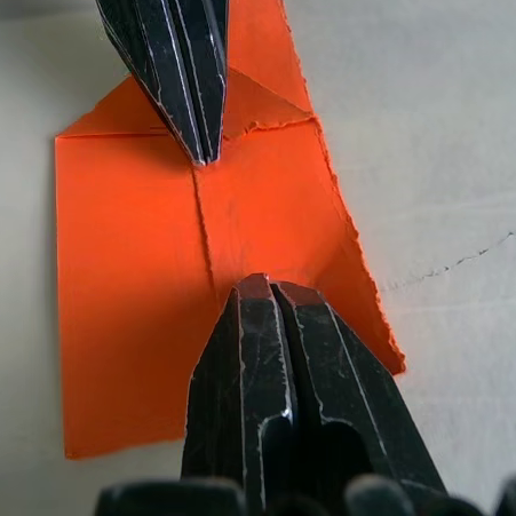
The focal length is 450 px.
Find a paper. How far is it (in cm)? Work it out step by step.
Location: (158, 232)
Edge pixels: (57, 250), (329, 167)
Span in the image = √((329 - 57)² + (250 - 167)²) = 284 px
Real span ≈ 7.3 cm
Depth = focal length × real span / span in the image = 450 × 7.3 / 284 = 11.6 cm
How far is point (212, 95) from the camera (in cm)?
10.9
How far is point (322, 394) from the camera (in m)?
0.06
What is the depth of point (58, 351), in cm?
9.7
